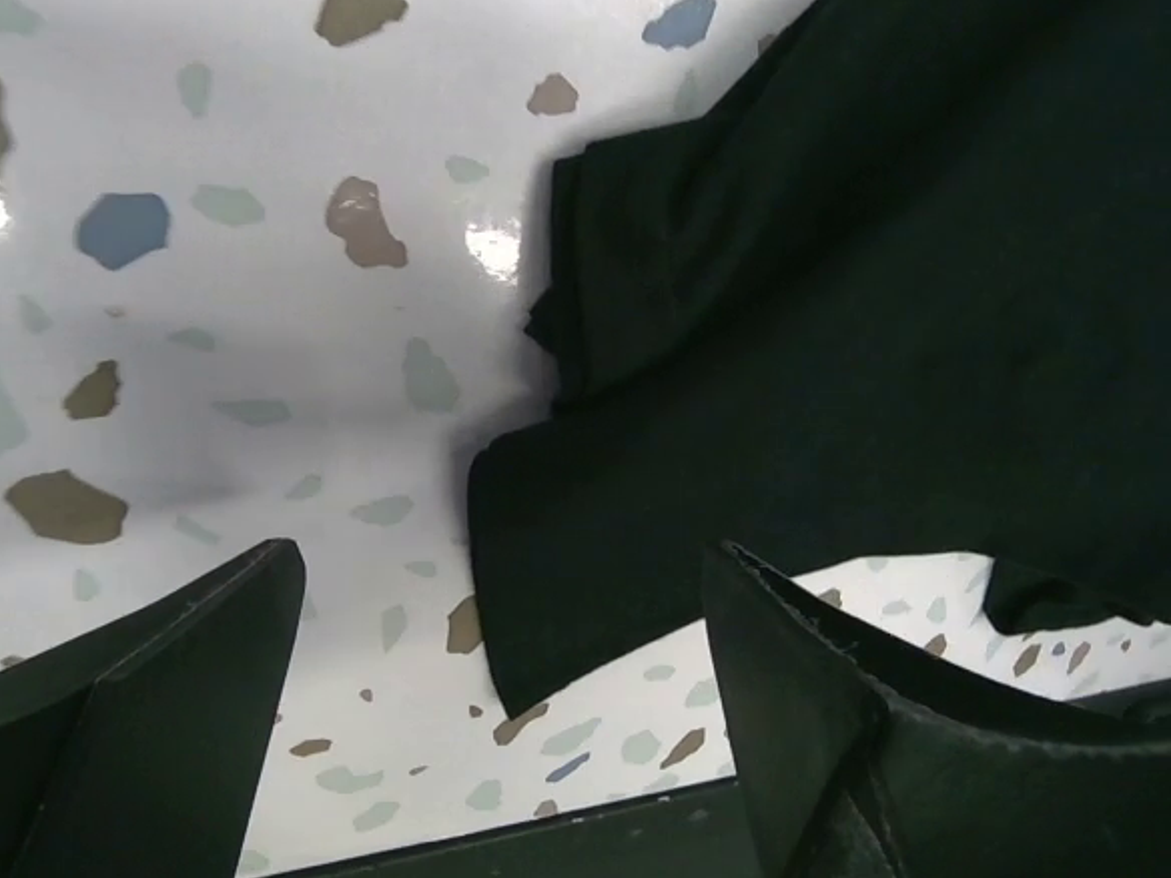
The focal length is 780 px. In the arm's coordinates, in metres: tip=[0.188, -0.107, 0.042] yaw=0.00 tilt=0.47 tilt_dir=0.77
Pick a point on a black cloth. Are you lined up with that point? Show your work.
Black cloth: at (853, 317)
Going straight down, the gripper lands at: (449, 455)
Offset right in the image ~ 0.093 m
Offset up in the image ~ 0.028 m
Image right, in the arm's axes = (cos(yaw), sin(yaw)) = (cos(0.00), sin(0.00)) = (1.000, 0.000)
Image up, in the arm's axes = (-sin(yaw), cos(yaw)) = (0.000, 1.000)
Move = offset right * image right + offset up * image up = 0.093 * (1.000, 0.000) + 0.028 * (0.000, 1.000) = (0.093, 0.028) m
New position = tip + move = (0.188, -0.107) + (0.093, 0.028) = (0.281, -0.079) m
Length of the move = sqrt(0.093**2 + 0.028**2) = 0.097 m
Lined up (within 0.02 m)? 0.097 >= 0.02, so no
